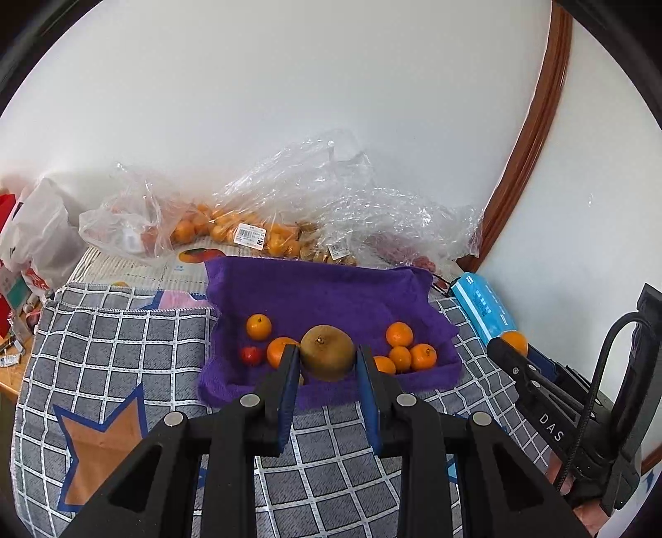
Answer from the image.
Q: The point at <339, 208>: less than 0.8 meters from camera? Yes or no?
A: Yes
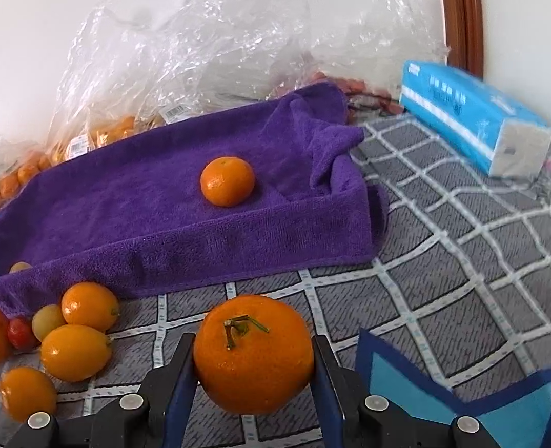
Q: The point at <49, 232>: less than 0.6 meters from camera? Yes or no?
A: Yes
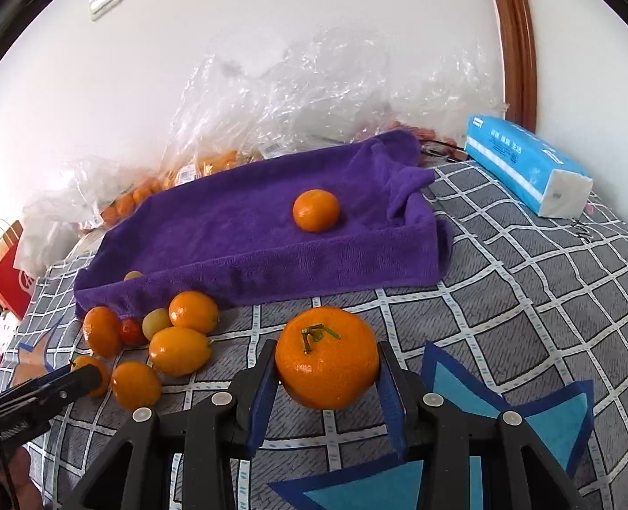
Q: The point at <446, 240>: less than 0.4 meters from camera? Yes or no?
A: Yes
